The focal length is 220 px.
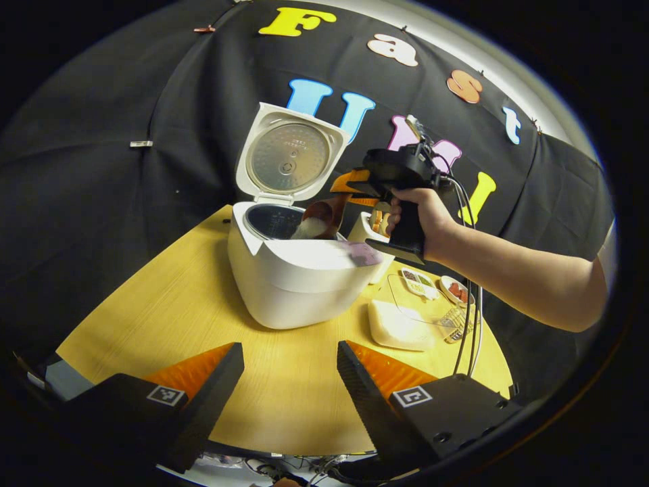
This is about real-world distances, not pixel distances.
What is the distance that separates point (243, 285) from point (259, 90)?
2.482 feet

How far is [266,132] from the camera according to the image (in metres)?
0.375

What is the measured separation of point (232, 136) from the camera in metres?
0.631

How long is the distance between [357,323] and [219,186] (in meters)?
0.710

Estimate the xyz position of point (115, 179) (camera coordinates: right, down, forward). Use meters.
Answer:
(-0.693, -0.262, 0.441)

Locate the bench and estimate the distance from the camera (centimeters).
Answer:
[178,311], 29.8 centimeters

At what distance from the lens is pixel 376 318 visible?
44.7 centimetres

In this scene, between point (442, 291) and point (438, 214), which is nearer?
point (438, 214)

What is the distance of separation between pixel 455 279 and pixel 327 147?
867 mm

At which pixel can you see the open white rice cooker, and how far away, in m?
[294,270], 0.269 m

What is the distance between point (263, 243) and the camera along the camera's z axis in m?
0.279

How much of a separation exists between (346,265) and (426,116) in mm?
811

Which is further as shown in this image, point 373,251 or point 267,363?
point 373,251

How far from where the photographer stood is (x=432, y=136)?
697mm

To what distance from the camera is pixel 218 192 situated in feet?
2.411

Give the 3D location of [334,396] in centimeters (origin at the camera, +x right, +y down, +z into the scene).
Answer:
(3.1, 28.1, 26.9)

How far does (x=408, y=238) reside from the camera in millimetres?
271

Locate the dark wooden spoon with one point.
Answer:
[326,215]

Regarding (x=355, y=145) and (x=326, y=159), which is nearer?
(x=326, y=159)

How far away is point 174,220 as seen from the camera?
72.5 cm
